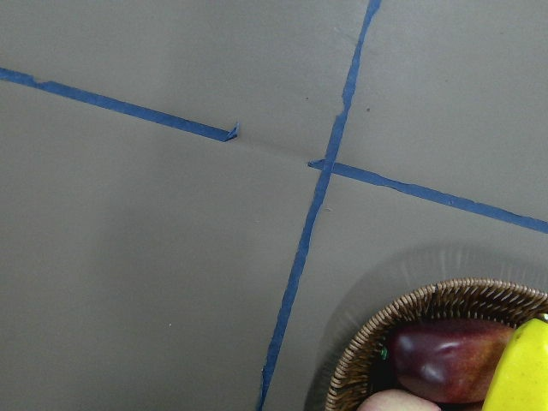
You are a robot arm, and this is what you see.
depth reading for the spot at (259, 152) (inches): 14
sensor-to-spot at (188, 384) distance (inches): 14
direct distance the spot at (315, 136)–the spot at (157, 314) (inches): 8
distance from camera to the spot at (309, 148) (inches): 14
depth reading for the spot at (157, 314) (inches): 14
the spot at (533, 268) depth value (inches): 14
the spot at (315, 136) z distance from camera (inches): 14
